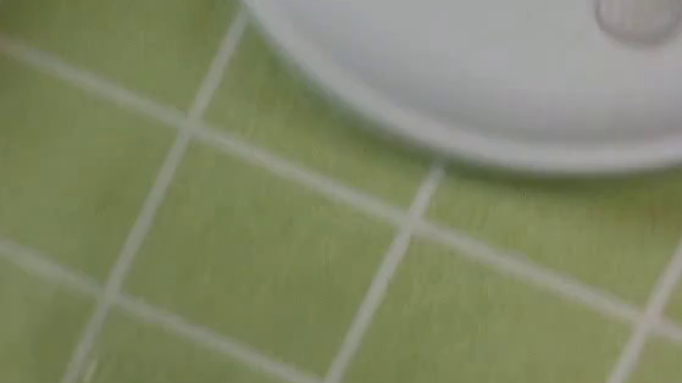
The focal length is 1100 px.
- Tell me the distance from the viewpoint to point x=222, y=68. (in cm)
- 22.0 cm
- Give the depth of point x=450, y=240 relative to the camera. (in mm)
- 221 mm
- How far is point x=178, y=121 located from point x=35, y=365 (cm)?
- 5.8 cm
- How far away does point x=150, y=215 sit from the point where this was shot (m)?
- 0.219 m
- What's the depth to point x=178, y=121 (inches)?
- 8.6 in
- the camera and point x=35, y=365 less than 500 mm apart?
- yes
